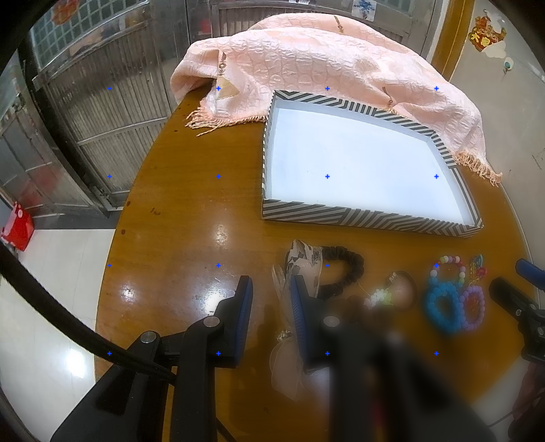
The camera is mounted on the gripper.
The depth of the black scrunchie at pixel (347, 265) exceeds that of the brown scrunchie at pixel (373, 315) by 0.058 m.
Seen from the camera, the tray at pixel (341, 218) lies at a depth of 0.201 m.
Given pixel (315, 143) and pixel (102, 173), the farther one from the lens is pixel (102, 173).
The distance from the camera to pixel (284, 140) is 0.278 m.
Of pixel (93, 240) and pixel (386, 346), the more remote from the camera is pixel (93, 240).
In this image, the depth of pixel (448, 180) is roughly 0.273 m.
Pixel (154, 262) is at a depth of 0.191 m.
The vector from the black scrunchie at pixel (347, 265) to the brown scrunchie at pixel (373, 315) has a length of 0.066 m.
